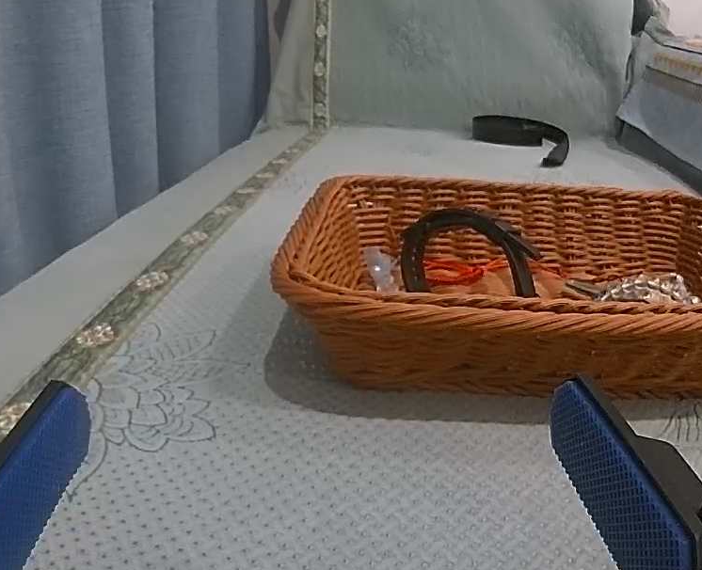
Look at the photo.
What is the distance between the camera and the surface at (636, 394), in millimeters? Answer: 265 mm.
Report the depth value at the surface at (613, 206). Use millimeters. Answer: 379 mm.
Depth ordering question: the surface at (2, 94) in front of the surface at (239, 48) relative to the camera? Write 1 for yes and 0 for no. Answer: 1
Which object lies further away from the lens, the surface at (463, 145) or the surface at (528, 29)? Answer: The surface at (528, 29).
What's the range from the camera to the surface at (575, 139), in millimeters? Answer: 1032 mm.
